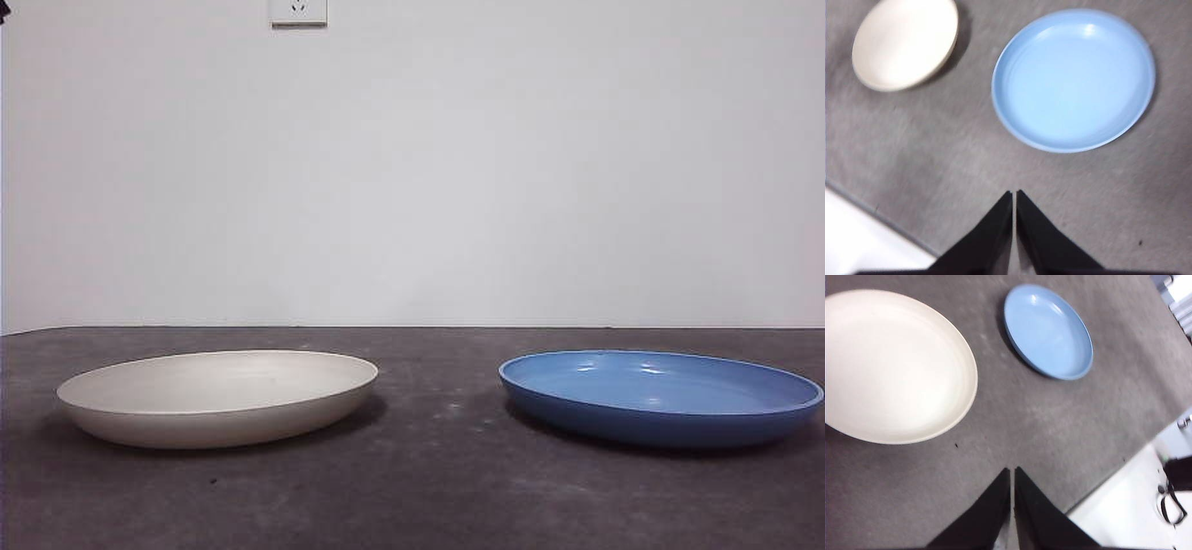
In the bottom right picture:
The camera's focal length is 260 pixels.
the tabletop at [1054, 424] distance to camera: 43.0 cm.
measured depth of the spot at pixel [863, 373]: 30.3 cm.
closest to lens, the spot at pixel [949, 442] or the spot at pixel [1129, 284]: The spot at pixel [949, 442].
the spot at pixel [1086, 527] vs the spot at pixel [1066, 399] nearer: The spot at pixel [1086, 527].
